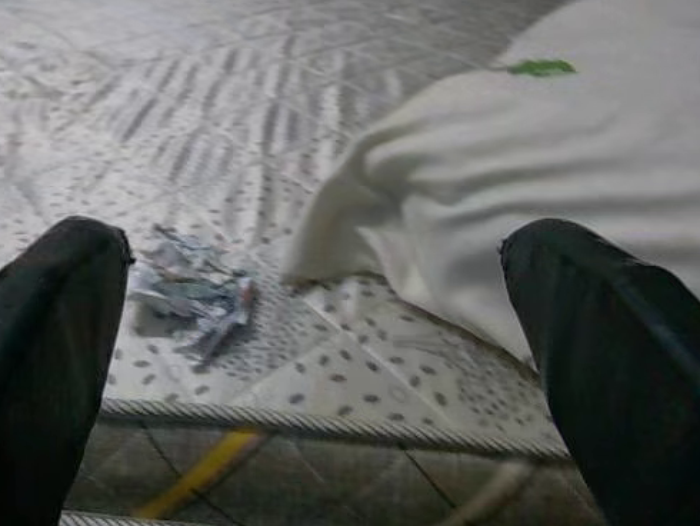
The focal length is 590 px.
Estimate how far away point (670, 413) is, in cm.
6.4
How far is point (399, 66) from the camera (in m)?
0.757
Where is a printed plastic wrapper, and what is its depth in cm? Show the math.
Location: (185, 283)
Endpoints: (151, 250), (233, 332)
Span in pixels = √((233 - 151)² + (332 - 250)²) = 116 px
Real span ≈ 7.7 cm
Distance = focal length × real span / span in pixels = 590 × 7.7 / 116 = 39.2 cm
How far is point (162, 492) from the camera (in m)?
0.319
